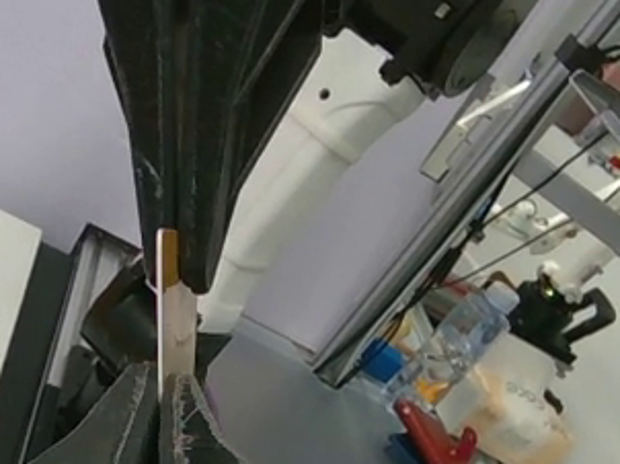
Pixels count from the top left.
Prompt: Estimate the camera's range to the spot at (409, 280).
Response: 85.9 cm

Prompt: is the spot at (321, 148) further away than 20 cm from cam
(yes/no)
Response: yes

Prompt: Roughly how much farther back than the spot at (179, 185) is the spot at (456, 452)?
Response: 68.1 cm

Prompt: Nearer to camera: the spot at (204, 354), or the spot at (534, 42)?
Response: the spot at (204, 354)

